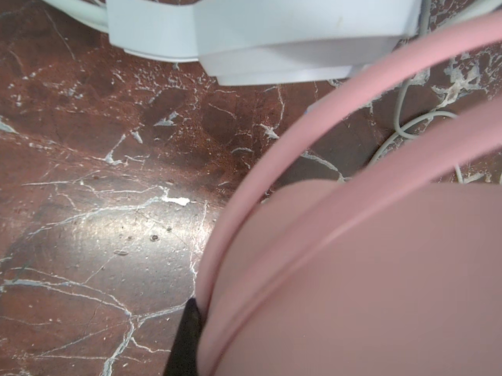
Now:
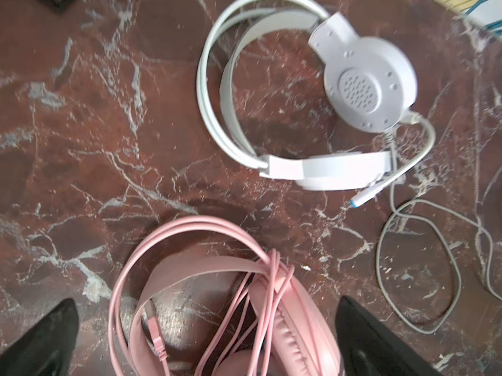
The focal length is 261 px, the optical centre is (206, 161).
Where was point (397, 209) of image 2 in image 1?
[402, 127]
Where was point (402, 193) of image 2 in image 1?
[417, 100]
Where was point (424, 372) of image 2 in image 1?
on the gripper
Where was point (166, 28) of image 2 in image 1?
out of view
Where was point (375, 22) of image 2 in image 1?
out of view
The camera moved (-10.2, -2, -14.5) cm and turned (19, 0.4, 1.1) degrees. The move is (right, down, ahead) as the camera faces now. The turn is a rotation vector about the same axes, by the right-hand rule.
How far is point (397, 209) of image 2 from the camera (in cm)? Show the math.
Match in image 1: (402, 127)
Lens distortion: small
Corrected for the turn = (402, 127) rotated by (-19, -0.4, -1.1) degrees = (401, 211)
Disparity in x = 401 - 397 = 4 px, too small to triangulate
Estimated depth ≈ 38.0 cm
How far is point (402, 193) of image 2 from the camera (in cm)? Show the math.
Match in image 1: (417, 100)
Lens distortion: small
Corrected for the turn = (417, 100) rotated by (-19, -0.4, -1.1) degrees = (409, 184)
Disparity in y = 184 - 193 = -9 px, too small to triangulate
Estimated depth ≈ 38.5 cm
